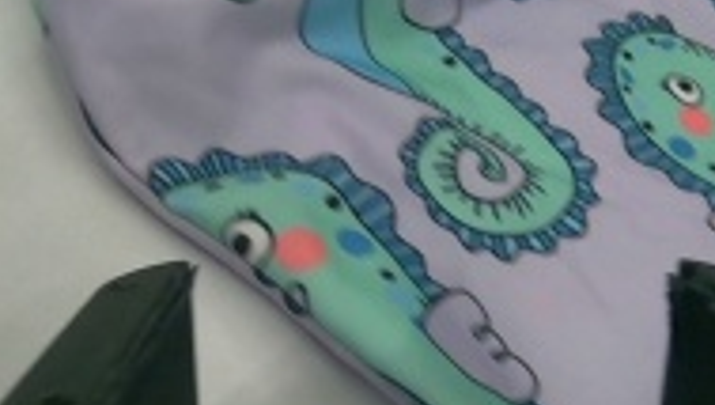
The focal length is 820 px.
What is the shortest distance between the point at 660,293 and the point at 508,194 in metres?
0.033

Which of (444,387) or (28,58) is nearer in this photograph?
(444,387)

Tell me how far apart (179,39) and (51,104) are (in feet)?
0.085

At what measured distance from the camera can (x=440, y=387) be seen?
128 millimetres

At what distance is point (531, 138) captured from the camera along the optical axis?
0.554 ft

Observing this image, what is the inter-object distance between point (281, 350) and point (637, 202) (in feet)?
0.262

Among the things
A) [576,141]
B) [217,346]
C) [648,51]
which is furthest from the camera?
[648,51]

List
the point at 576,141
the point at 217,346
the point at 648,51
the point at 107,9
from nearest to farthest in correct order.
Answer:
the point at 217,346 < the point at 107,9 < the point at 576,141 < the point at 648,51

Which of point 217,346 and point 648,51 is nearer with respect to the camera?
point 217,346

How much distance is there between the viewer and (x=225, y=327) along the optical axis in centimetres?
13.0

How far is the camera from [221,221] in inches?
5.37

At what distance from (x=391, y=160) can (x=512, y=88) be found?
0.038m

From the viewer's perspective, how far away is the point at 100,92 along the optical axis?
0.477ft

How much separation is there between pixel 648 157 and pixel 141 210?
10.3cm

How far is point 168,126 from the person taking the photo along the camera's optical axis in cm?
14.9

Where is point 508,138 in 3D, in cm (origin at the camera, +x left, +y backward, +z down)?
(-3.0, -16.7, -1.3)

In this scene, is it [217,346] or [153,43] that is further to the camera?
[153,43]

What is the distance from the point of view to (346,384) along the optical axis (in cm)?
12.8

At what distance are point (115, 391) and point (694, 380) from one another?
65 mm

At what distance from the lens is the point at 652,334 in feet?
0.477

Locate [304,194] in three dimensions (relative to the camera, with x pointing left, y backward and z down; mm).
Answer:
(9, -143, -1)

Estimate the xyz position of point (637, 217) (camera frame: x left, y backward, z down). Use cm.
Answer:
(-5.5, -16.2, 0.3)

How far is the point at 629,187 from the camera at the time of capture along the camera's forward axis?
166 millimetres
